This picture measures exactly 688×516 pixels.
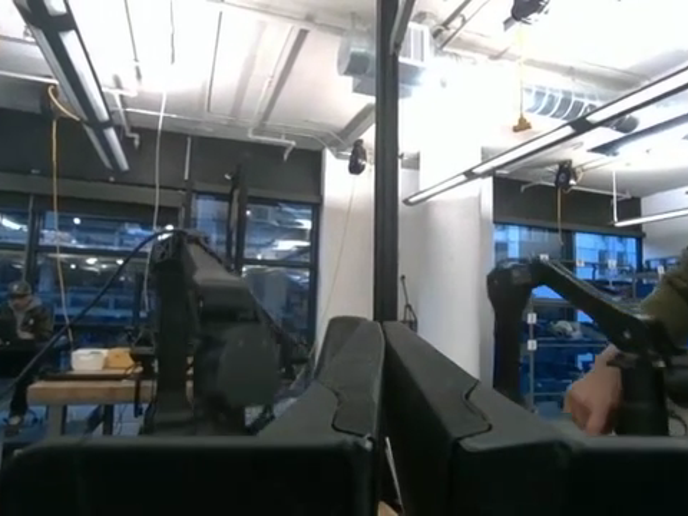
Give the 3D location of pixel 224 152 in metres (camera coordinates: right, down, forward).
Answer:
(-1.178, -1.036, 4.580)

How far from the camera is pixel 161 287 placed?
0.711 meters

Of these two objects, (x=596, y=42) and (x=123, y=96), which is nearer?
(x=596, y=42)

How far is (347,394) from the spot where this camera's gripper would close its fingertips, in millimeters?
42

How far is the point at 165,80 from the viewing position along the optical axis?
12.230ft

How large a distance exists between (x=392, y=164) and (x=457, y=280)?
3708 mm

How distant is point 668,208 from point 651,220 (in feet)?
0.667

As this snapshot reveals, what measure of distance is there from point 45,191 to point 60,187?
0.127 m

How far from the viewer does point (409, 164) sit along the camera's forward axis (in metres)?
4.687

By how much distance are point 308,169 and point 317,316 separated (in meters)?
1.485

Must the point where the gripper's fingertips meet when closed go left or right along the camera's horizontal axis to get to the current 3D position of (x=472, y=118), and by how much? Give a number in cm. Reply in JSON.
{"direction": "right", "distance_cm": 102.3}

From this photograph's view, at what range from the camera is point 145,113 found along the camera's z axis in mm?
4170

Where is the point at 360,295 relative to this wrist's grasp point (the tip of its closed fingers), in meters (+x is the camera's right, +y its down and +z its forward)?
(0.150, 0.350, 4.424)

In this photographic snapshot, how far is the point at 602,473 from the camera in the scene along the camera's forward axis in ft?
0.114

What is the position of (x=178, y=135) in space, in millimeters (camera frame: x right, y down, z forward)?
(-1586, -1174, 4452)

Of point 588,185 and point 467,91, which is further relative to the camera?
point 588,185

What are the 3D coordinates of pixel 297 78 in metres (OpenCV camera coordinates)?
(-0.370, -1.430, 3.700)

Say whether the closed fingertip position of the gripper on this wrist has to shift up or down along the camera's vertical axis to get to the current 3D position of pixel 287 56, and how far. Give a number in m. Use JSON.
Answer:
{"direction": "up", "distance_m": 1.492}

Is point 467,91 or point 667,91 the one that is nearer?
point 667,91

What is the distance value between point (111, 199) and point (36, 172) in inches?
24.85

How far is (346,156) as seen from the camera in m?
4.610

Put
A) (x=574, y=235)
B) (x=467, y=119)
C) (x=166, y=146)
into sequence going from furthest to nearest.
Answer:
1. (x=574, y=235)
2. (x=166, y=146)
3. (x=467, y=119)

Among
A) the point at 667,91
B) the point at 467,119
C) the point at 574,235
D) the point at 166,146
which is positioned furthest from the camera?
the point at 574,235

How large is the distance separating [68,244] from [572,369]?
5.030 meters

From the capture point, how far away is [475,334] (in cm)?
423.9

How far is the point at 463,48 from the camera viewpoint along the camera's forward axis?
127.52 inches

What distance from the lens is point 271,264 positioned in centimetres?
463.8
